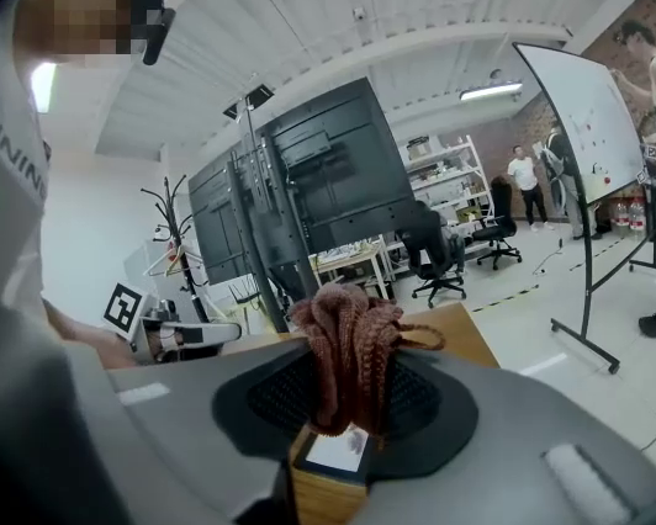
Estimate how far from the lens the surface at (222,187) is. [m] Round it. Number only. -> 0.8
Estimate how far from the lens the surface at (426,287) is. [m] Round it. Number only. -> 2.0
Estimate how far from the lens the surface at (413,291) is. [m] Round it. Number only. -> 2.2
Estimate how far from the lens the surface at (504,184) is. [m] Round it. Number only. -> 1.6
